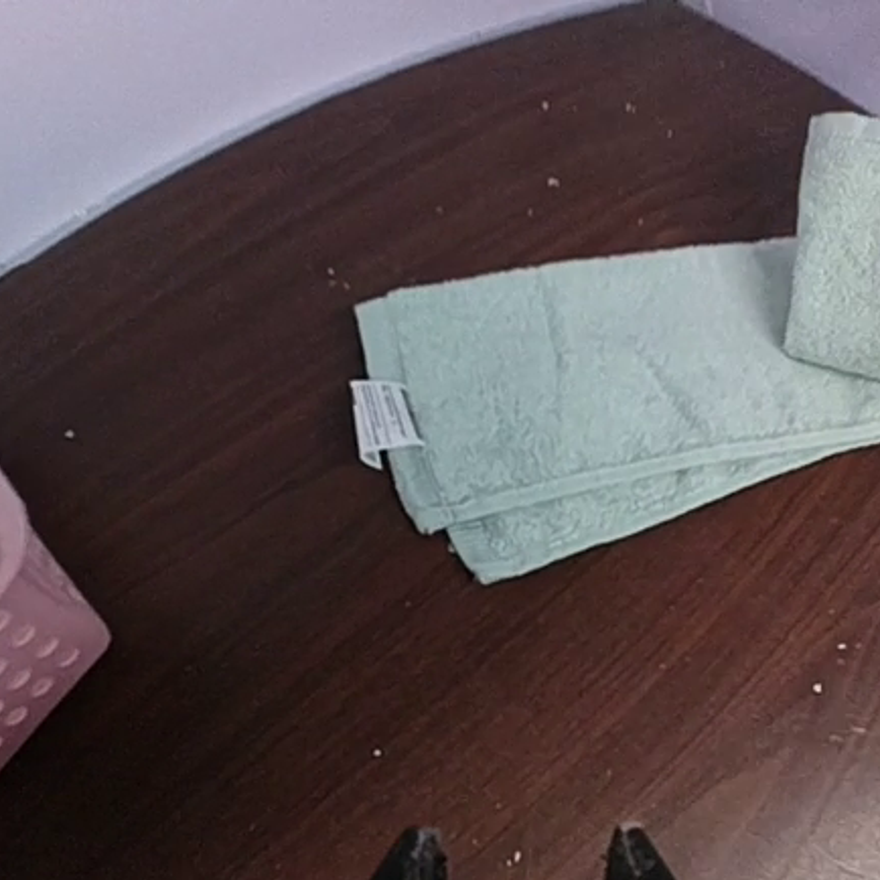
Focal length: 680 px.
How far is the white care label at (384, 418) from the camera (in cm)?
26.2
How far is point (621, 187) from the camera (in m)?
0.358
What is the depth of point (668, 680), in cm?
23.8
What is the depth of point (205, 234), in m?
0.315
